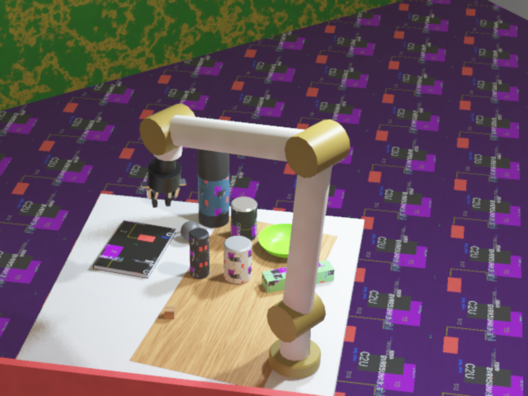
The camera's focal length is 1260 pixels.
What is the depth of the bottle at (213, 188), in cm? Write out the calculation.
Actual span: about 8.5 cm
Edge pixels: (198, 188), (228, 188)
Span in pixels = 228 - 198 = 30 px
Depth = focal length * actual span / span in pixels = 1260 * 8.5 / 30 = 357.0 cm
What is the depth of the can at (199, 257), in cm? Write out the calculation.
Actual span: about 14.0 cm
Edge pixels: (199, 228), (199, 278)
Span in pixels = 278 - 228 = 50 px
Depth = focal length * actual span / span in pixels = 1260 * 14.0 / 50 = 352.8 cm
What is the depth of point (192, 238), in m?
3.305
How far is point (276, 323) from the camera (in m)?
2.988
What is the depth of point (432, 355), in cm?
447.7
